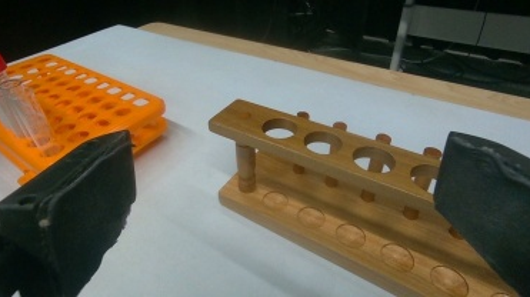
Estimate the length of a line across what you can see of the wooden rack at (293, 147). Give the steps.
Physical span ≈ 9.0 cm
Edges: (347, 267), (383, 135)
Span in pixels = √((383 - 347)² + (267 - 135)²) = 137 px
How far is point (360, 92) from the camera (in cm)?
39.7
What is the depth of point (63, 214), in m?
0.057
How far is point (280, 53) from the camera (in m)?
0.558
